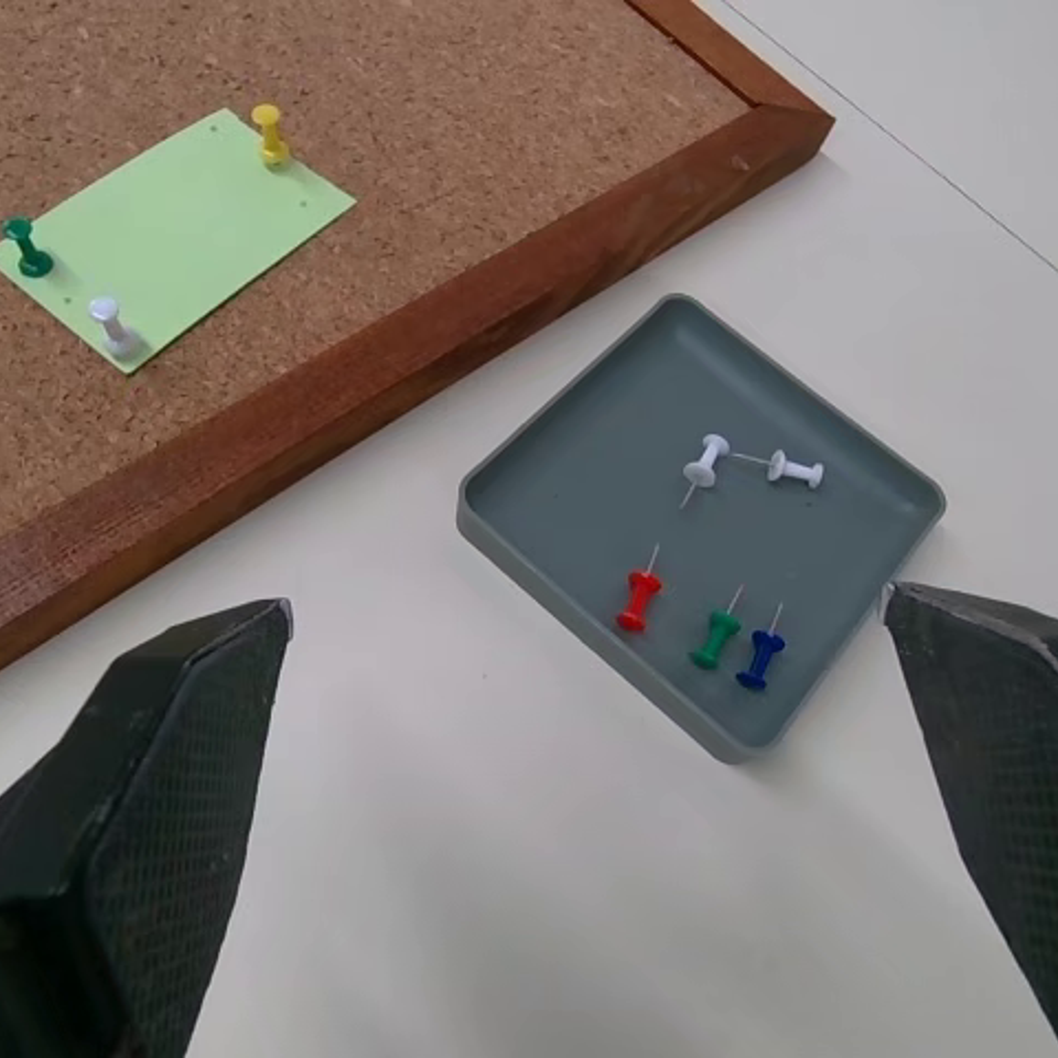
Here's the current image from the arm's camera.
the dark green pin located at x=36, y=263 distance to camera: 20.5 cm
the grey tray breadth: 9.1 cm
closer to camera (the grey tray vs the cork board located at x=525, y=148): The grey tray
